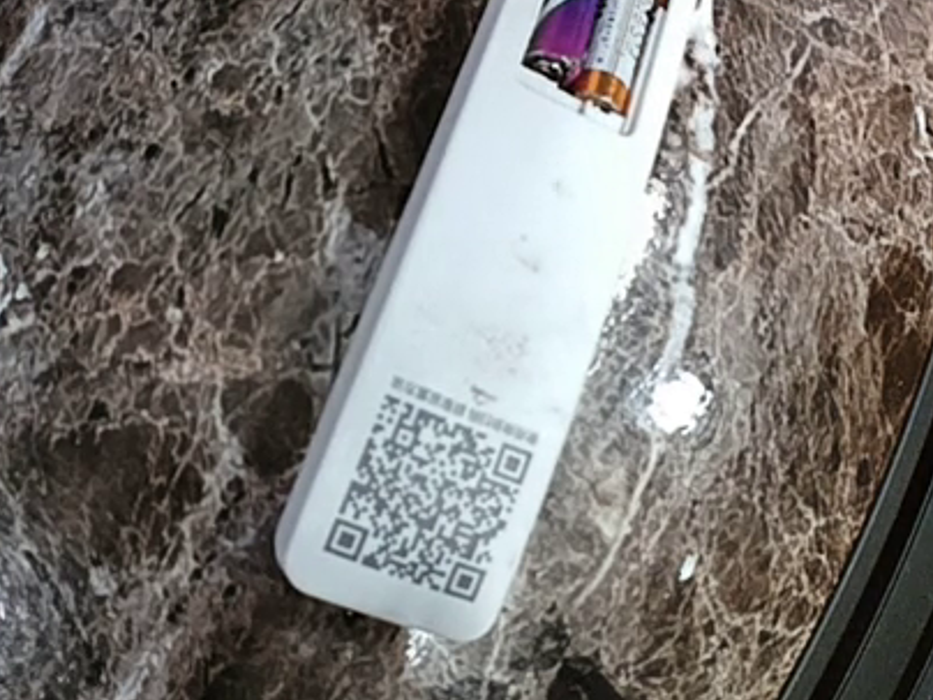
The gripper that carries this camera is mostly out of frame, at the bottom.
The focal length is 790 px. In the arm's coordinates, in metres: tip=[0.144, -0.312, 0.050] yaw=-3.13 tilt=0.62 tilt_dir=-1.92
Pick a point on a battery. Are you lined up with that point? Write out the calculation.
Battery: at (571, 8)
Spot straight below the gripper: (353, 620)
Offset right in the picture ≈ 0.036 m
Offset up in the picture ≈ 0.107 m
Picture right, in the arm's axes = (cos(yaw), sin(yaw)) = (cos(-3.13), sin(-3.13)) = (-1.000, -0.012)
Picture up, in the arm's axes = (-sin(yaw), cos(yaw)) = (0.012, -1.000)
Move = offset right · picture right + offset up · picture up = 0.036 · (-1.000, -0.012) + 0.107 · (0.012, -1.000) = (-0.035, -0.107) m
Goal = tip + move = (0.144, -0.312) + (-0.035, -0.107) = (0.109, -0.419) m
Length of the move = √((-0.035)² + (-0.107)²) = 0.113 m
Lined up (within 0.02 m)? 0.113 ≥ 0.02, so no
